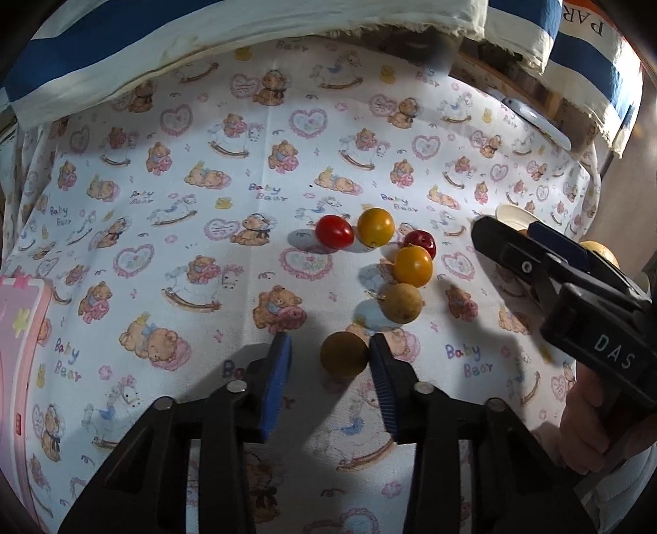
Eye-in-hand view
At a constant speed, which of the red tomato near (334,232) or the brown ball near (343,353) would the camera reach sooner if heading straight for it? the brown ball
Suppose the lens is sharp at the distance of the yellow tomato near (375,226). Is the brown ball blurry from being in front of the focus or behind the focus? in front of the focus
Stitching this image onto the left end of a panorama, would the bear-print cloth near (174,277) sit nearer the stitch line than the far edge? no
